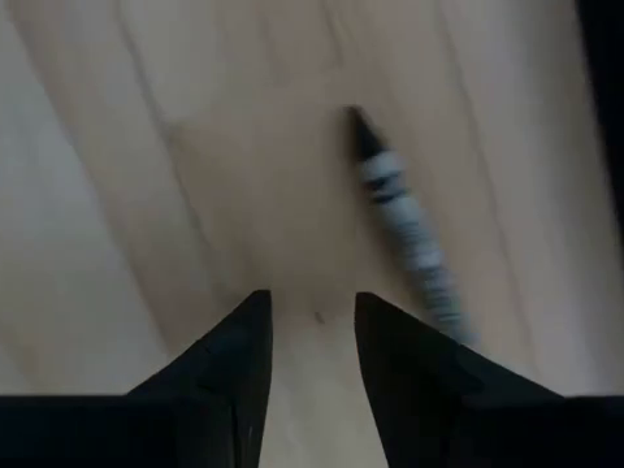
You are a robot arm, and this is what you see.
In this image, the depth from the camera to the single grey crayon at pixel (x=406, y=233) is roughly 113 millimetres.
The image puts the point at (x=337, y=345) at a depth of 117 millimetres.
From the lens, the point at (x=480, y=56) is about 111 millimetres away.
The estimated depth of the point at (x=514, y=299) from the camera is 124 millimetres.
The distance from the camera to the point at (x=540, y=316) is 126 millimetres.
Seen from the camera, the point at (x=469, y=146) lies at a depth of 114 millimetres.
